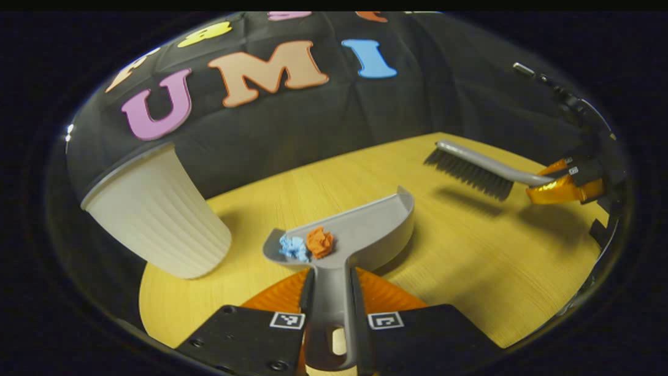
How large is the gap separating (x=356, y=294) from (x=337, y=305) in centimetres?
2.0

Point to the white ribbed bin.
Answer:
(156,214)

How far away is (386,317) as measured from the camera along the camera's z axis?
62mm

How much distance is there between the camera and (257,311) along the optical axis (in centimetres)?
6.4

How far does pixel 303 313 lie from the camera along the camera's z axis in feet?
0.245

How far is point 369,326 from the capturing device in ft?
0.190

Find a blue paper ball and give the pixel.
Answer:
(293, 247)

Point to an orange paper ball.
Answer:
(319, 241)

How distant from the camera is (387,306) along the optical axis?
0.077 metres

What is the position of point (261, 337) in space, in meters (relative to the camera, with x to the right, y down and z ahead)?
(-0.027, 0.061, 0.047)

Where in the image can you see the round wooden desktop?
[497, 254]

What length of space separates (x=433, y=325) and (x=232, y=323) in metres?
0.082

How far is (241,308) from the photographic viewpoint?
0.064 metres

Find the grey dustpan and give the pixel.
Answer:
(368,227)

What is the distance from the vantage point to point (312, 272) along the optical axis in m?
0.125

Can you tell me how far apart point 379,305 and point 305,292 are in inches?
1.67

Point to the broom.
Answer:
(478,168)

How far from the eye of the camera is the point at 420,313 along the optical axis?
2.40 inches

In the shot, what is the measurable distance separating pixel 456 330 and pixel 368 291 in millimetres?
58

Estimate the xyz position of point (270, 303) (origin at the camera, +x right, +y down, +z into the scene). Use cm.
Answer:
(-3.3, 6.6, 7.9)
